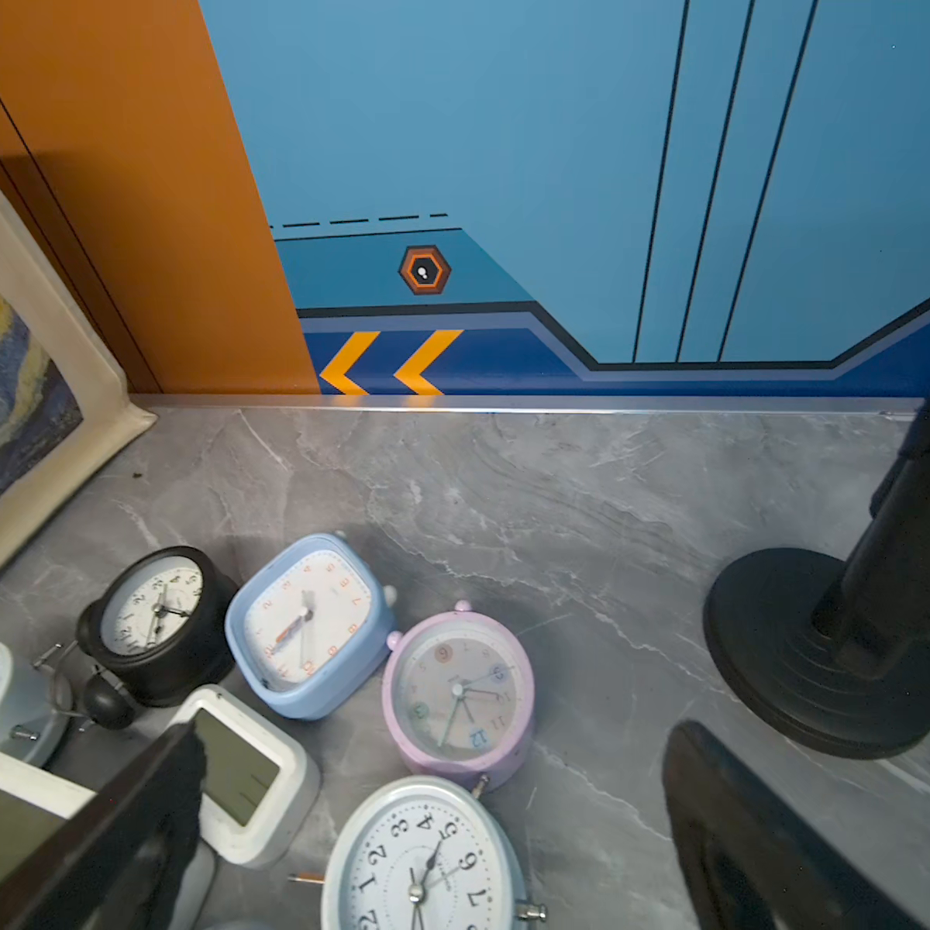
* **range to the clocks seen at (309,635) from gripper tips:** 243 millimeters
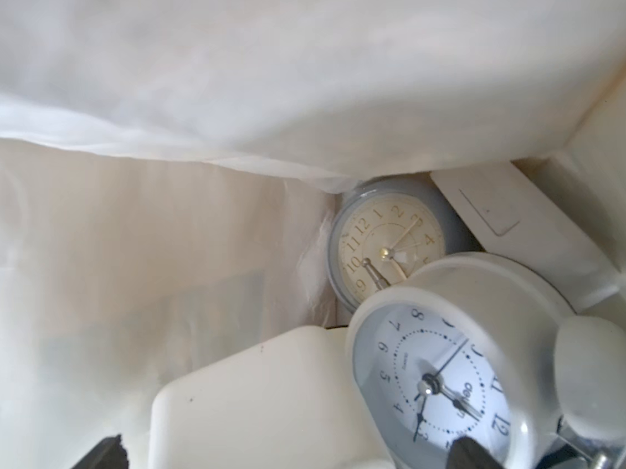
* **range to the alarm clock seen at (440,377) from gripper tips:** 76 millimeters
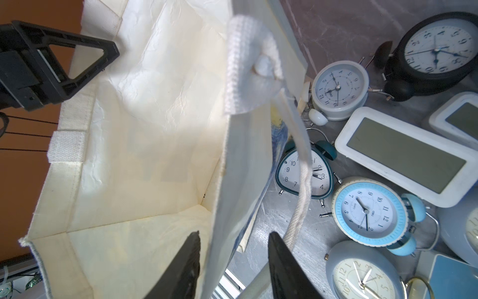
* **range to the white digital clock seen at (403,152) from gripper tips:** 258 millimeters
